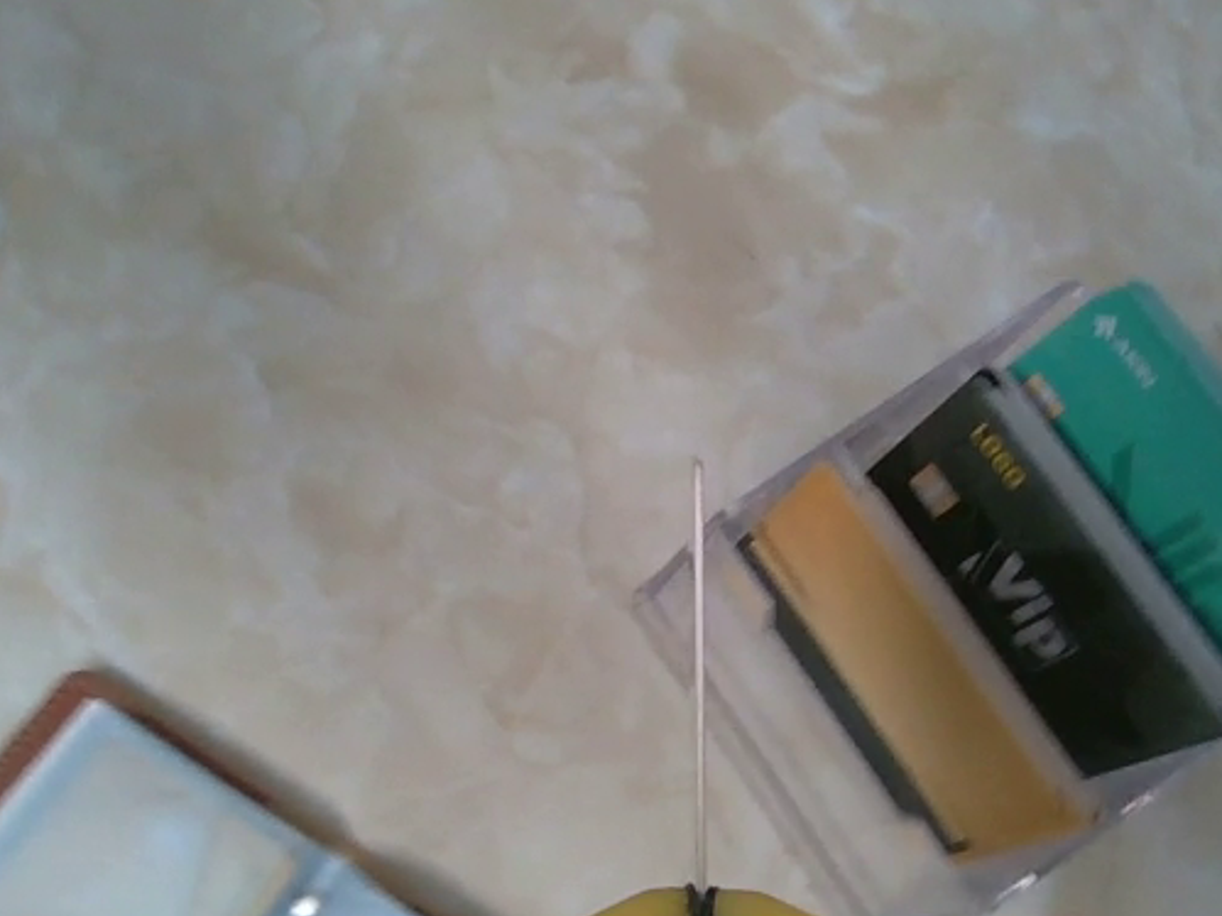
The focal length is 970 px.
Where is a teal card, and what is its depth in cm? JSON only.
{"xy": [1203, 508], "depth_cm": 20.5}
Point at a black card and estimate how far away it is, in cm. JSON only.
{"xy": [1054, 598], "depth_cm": 21.1}
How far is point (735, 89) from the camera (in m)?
0.292
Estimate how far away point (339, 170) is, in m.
0.273
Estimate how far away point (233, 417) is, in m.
0.254
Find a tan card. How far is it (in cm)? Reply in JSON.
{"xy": [907, 657], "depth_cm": 20.8}
